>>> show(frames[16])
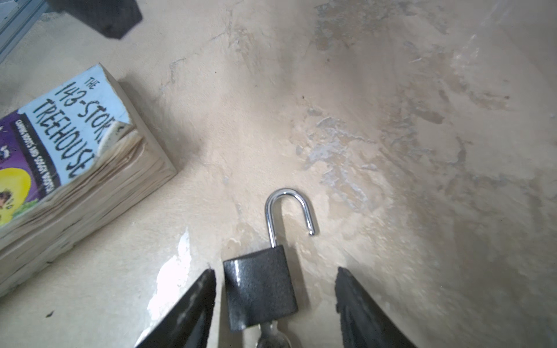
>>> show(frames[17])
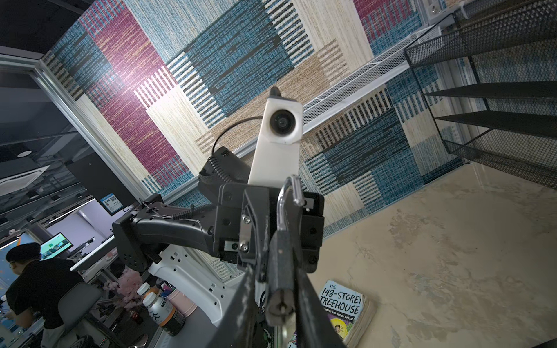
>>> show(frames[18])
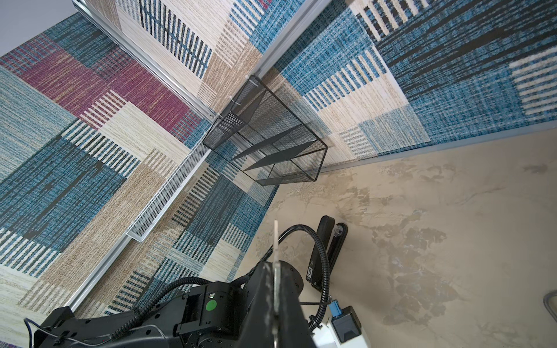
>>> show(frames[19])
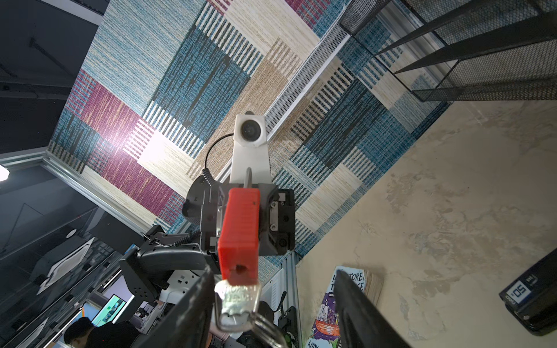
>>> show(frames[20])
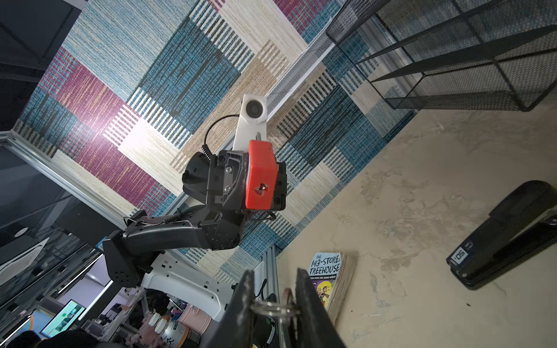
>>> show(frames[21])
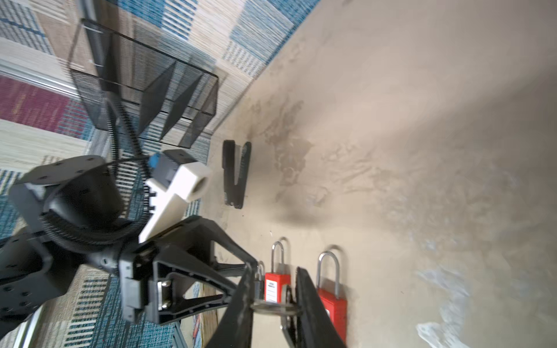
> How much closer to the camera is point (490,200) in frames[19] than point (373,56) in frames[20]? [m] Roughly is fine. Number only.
0.14
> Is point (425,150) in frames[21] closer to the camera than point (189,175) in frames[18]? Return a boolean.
true
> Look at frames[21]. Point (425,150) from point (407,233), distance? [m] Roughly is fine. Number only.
0.07
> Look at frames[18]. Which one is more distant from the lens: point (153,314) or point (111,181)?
point (111,181)
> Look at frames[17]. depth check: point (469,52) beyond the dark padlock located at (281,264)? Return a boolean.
true
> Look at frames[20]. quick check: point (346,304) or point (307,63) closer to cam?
point (346,304)
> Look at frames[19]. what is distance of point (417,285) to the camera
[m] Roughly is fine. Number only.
0.34
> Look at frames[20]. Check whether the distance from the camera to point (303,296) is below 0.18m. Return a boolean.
true
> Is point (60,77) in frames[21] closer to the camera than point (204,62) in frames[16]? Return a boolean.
false
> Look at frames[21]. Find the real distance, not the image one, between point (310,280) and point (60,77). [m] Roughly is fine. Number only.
1.01
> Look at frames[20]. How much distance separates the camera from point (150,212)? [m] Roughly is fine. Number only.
0.74
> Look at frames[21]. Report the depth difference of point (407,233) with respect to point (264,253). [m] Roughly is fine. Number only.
-0.18
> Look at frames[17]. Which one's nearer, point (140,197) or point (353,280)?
point (353,280)
